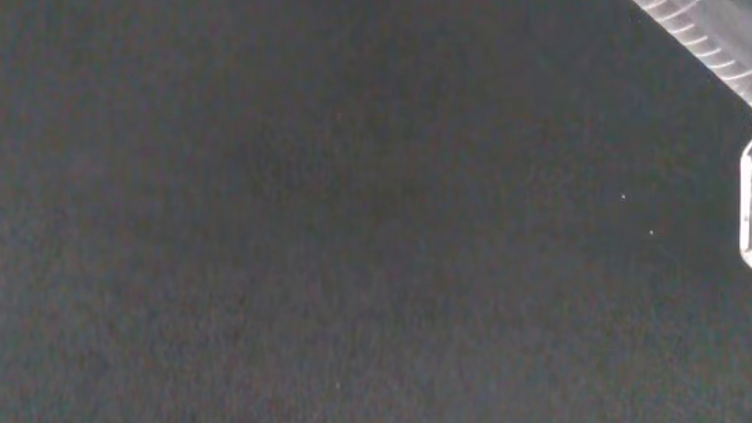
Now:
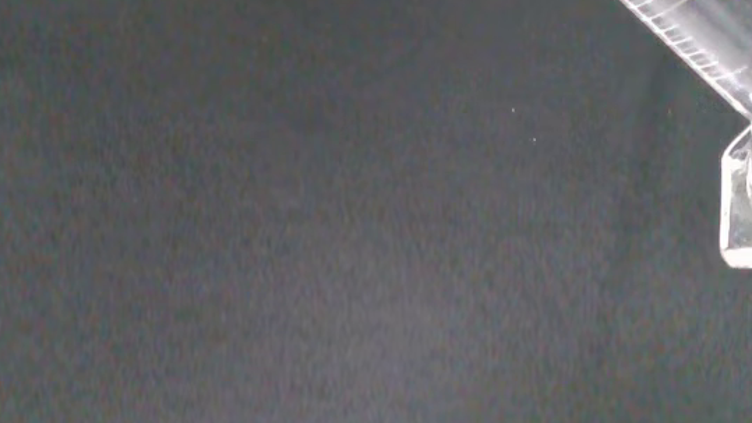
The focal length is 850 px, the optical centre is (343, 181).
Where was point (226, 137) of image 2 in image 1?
[294, 223]
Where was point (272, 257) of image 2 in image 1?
[340, 361]
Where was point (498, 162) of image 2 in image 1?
[605, 259]
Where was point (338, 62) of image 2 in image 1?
[416, 141]
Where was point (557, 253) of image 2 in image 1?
[684, 374]
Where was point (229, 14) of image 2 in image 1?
[301, 92]
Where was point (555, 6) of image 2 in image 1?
[668, 77]
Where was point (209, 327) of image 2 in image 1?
out of view
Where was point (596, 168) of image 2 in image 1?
[730, 269]
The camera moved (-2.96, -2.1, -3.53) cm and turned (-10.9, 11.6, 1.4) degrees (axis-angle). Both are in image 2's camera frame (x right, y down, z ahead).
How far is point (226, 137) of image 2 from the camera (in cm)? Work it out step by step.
Same point in image 1: (294, 223)
Lens distortion: small
Corrected for the turn = (294, 223) rotated by (10.9, -11.6, -1.4) degrees = (114, 62)
Shift in x = 114 − 226 = -112 px
Pixels from centre = 114 − 343 = -229 px
Depth = (focal length × move right − pixels from centre × move ahead) ÷ shift = (850 × (-2.96) − (-229) × (-3.53)) ÷ (-112) = (-2516 − 808.37) ÷ (-112) = -3324.37 ÷ (-112) = 29.7 cm
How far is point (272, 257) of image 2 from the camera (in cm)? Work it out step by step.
Same point in image 1: (340, 361)
Lens distortion: small
Corrected for the turn = (340, 361) rotated by (10.9, -11.6, -1.4) degrees = (169, 200)
Shift in x = 169 − 272 = -103 px
Pixels from centre = 169 − 343 = -174 px
Depth = (focal length × move right − pixels from centre × move ahead) ÷ shift = (850 × (-2.96) − (-174) × (-3.53)) ÷ (-103) = (-2516 − 614.22) ÷ (-103) = -3130.22 ÷ (-103) = 30.4 cm
